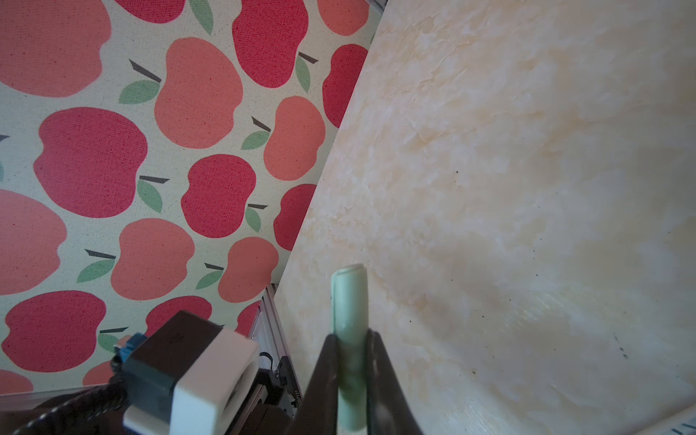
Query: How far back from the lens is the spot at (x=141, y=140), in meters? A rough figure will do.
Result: 0.45 m.
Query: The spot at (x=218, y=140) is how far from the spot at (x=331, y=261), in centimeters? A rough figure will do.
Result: 33 cm.
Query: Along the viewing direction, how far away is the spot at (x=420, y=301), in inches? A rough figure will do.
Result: 11 in.
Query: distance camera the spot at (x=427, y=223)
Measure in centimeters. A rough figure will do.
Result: 31 cm.
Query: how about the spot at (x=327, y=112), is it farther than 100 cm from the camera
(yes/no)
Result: No.
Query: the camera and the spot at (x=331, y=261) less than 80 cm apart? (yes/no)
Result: Yes.
